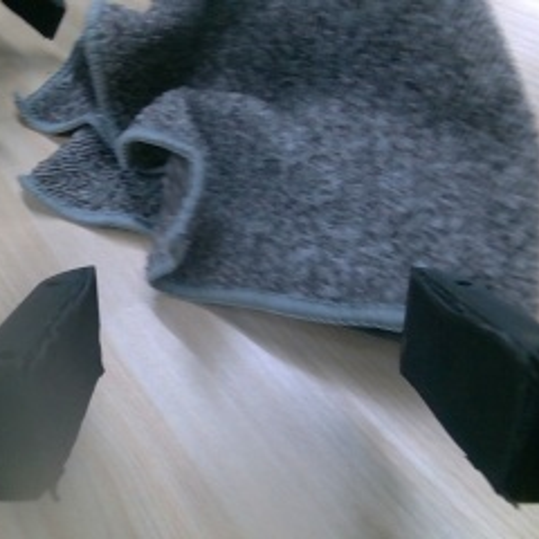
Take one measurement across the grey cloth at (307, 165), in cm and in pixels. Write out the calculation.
True size: about 17.2 cm
Edges: (39, 165), (537, 165)
Apparent size = 537 - 39 = 498 px
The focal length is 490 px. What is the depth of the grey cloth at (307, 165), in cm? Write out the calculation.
Depth = focal length * true size / apparent size = 490 * 17.2 / 498 = 16.9 cm
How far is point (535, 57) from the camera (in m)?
0.21
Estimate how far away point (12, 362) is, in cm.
6.7
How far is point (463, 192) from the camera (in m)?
0.13
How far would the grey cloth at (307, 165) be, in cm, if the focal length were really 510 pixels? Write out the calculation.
Depth = focal length * true size / apparent size = 510 * 17.2 / 498 = 17.6 cm
